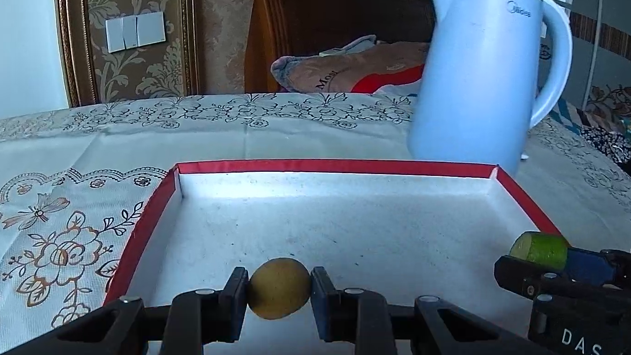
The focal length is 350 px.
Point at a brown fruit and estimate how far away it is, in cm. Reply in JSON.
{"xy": [278, 290], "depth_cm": 13.9}
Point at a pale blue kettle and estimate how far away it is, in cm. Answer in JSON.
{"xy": [477, 110], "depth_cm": 31.5}
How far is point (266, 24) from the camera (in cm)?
106.3
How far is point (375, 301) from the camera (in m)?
0.096
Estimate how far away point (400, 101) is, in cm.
56.9
